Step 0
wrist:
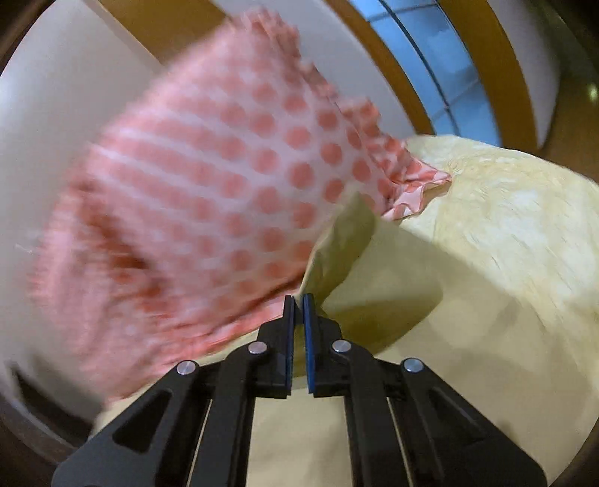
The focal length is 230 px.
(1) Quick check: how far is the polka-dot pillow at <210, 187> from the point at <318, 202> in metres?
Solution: About 0.109 meters
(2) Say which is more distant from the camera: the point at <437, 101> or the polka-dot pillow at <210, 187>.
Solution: The point at <437, 101>
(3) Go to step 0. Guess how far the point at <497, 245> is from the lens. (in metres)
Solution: About 0.115 meters
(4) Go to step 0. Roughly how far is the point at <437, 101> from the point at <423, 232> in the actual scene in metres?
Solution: About 1.000 meters
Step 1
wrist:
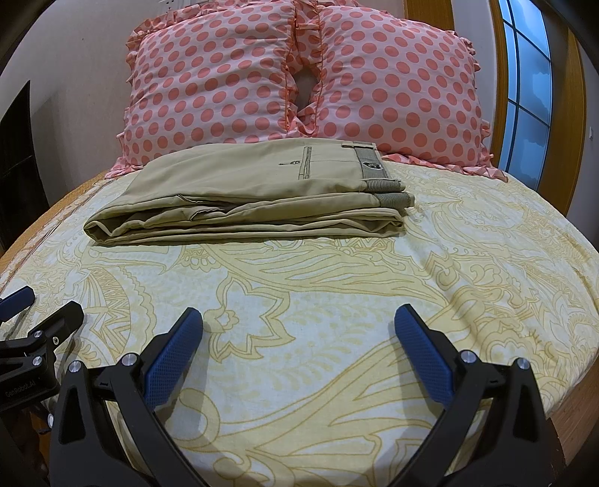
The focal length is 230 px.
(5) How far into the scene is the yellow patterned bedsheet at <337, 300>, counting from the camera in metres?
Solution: About 0.127 meters
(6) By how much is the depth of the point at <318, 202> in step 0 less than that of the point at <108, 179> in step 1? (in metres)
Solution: 0.179 meters
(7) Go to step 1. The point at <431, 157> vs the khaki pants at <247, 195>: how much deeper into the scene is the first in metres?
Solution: About 0.175 meters
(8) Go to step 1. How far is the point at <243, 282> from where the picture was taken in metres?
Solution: About 0.139 meters
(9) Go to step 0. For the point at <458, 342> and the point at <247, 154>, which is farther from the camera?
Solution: The point at <247, 154>
